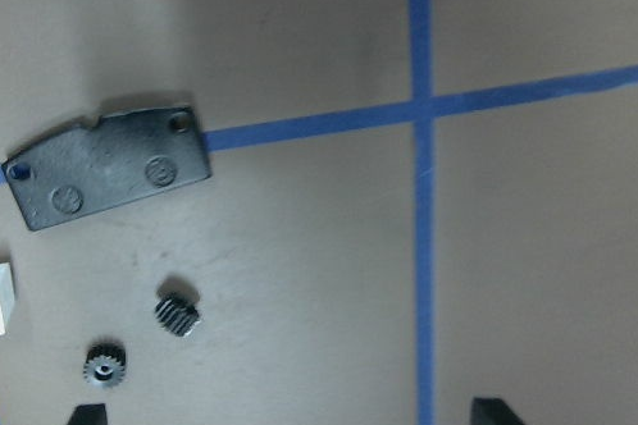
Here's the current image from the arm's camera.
Give your best guess for how wide the flat black plate is.
A) 4.1 centimeters B) 2.6 centimeters C) 1.0 centimeters D) 1.6 centimeters
A
Estimate the actual length of the flat black plate.
A) 13.9 centimeters B) 9.3 centimeters
B
